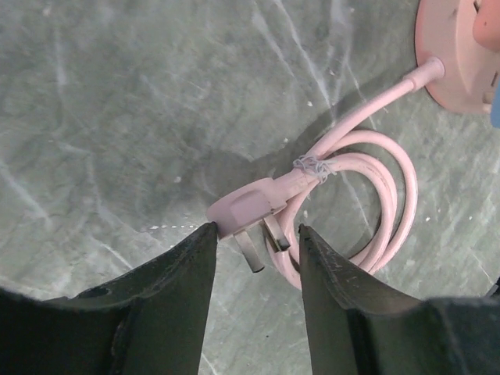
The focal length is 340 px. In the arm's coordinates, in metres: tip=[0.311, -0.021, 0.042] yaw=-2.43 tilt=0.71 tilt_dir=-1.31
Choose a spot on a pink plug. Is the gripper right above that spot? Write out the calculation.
Pink plug: at (250, 207)
Spot straight below the gripper: (237, 206)
Gap right in the picture ≈ -0.005 m (measured parallel to the ground, though from here the point appears right of the landing spot)
Gap up in the picture ≈ 0.011 m
Picture right, in the arm's axes = (cos(yaw), sin(yaw)) = (cos(-2.43), sin(-2.43)) = (-0.757, -0.653)
Picture up, in the arm's axes = (-sin(yaw), cos(yaw)) = (0.653, -0.757)
Move = gap right · picture right + gap up · picture up = -0.005 · (-0.757, -0.653) + 0.011 · (0.653, -0.757) = (0.011, -0.005) m
Target = tip + move = (0.311, -0.021) + (0.011, -0.005) = (0.322, -0.026) m
Length of the move = √(0.011² + (-0.005)²) = 0.012 m
Lined up (within 0.02 m)? 0.012 < 0.02, so yes
